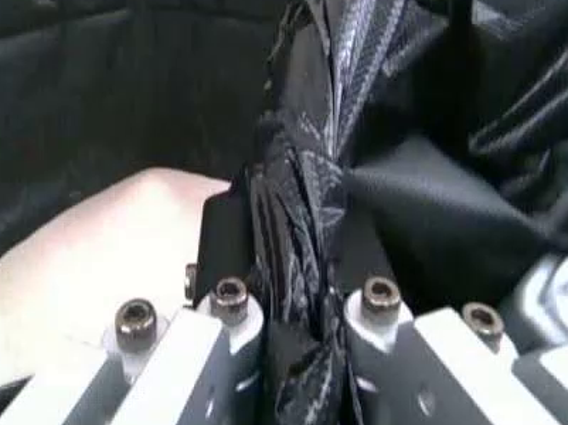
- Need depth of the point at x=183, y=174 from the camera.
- 43.1 cm.
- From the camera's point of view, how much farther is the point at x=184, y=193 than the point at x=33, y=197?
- 12.6 cm.
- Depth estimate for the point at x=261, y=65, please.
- 38.5 cm.
